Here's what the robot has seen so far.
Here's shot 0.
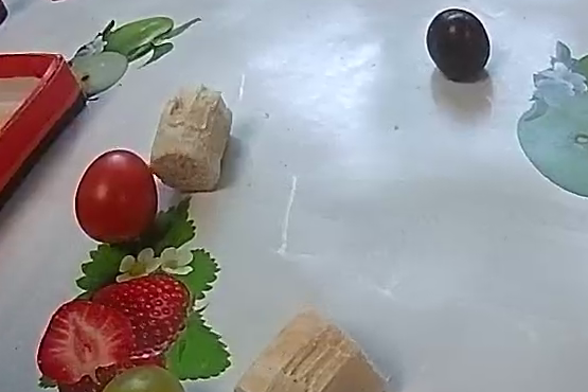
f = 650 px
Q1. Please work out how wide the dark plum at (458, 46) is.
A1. Around 2.6 cm across.

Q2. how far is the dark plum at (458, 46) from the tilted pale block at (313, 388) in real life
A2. 15.2 cm

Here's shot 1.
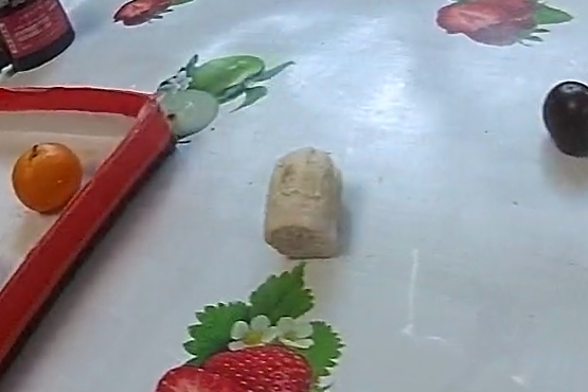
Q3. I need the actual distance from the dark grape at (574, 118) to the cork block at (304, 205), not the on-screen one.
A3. Roughly 11.1 cm in a straight line.

